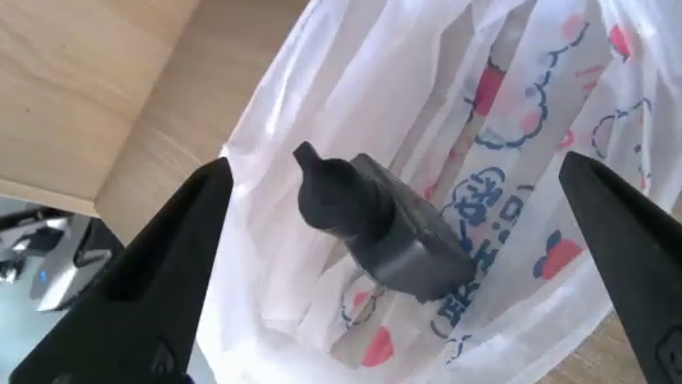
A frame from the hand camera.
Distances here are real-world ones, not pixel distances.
pixel (525, 257) to pixel (296, 324) dist ... 0.153 m.
viewer distance to pixel (226, 21) ... 0.515 m.
depth at pixel (68, 93) ... 0.499 m.
distant one of pixel (658, 364), pixel (296, 324) ... Pixel (296, 324).
measured depth of pixel (525, 257) ... 0.247 m.
spatial distance pixel (429, 216) to pixel (68, 93) ... 0.469 m.
